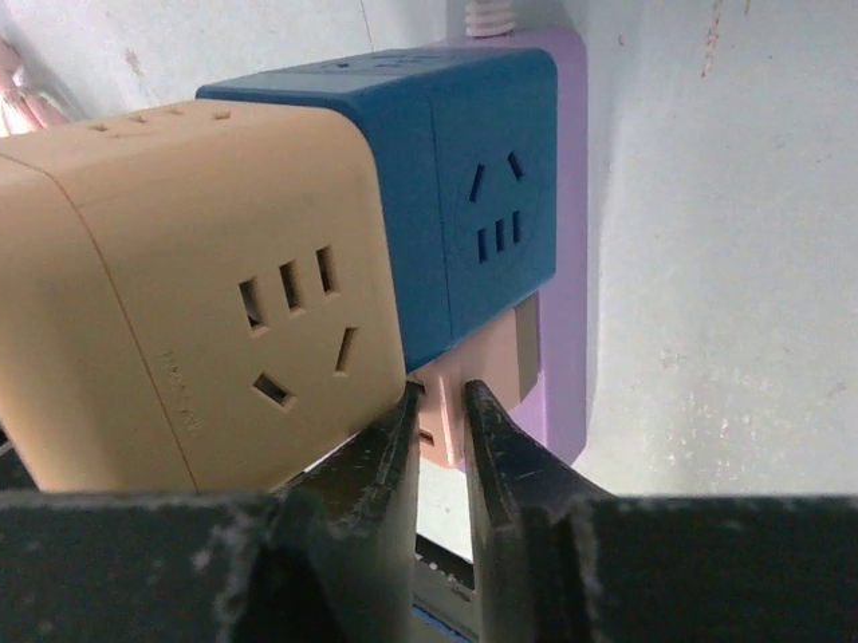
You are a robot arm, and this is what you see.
If the photo were rotated 180 degrees, which side of the blue cube adapter at (475, 201) would the beige cube adapter at (180, 295) be on, left or right?
[A] right [B] left
A

To push the beige cube adapter at (180, 295) toward the blue cube adapter at (475, 201), which side of the beige cube adapter at (180, 295) does my hand go on, right or left, from the camera's view?
[A] left [B] right
A

